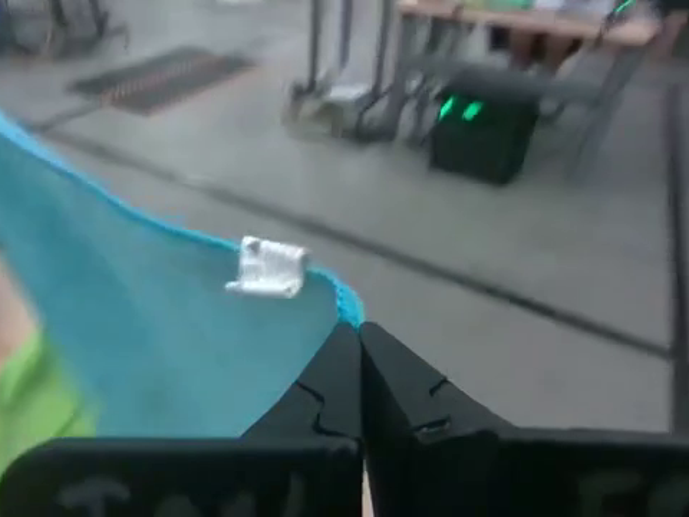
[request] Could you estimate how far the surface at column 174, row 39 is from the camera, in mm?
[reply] 4429 millimetres
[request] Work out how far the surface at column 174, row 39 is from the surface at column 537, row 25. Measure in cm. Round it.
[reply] 344 centimetres
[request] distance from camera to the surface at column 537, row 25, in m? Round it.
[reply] 2.45 metres
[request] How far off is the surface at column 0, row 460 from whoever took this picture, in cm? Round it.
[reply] 43 centimetres
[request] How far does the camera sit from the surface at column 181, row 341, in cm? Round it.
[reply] 16 centimetres
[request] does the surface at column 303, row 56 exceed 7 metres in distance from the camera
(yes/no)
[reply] no
